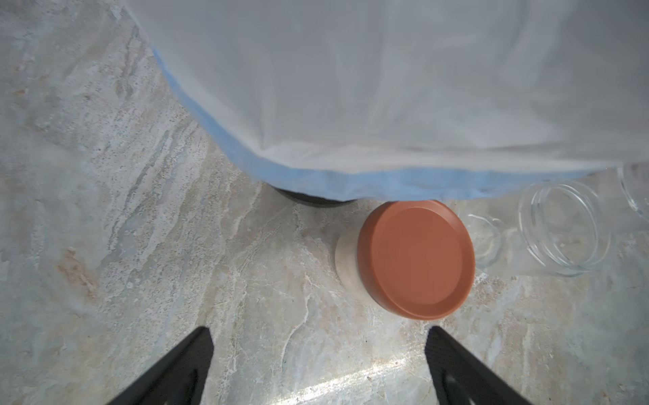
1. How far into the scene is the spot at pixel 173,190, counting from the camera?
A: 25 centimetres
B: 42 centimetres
A
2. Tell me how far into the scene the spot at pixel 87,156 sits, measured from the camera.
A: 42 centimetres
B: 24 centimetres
B
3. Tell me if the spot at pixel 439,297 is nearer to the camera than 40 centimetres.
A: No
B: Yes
B
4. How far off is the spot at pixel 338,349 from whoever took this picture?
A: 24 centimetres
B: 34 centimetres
A
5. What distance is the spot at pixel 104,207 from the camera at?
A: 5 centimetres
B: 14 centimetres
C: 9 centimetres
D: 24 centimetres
D
